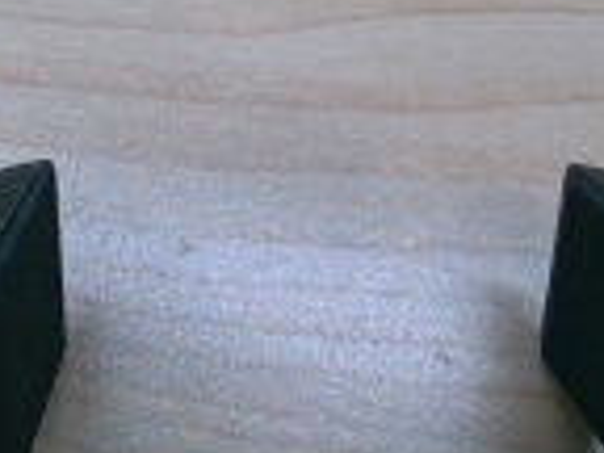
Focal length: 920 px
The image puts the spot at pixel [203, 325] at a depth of 0.107 metres.
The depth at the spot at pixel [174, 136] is 0.119 metres.
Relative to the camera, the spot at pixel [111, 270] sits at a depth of 0.109 metres.
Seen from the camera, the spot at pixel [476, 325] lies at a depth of 0.110 metres.
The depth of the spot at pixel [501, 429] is 0.104 metres.
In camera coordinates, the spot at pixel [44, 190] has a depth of 0.084 metres.
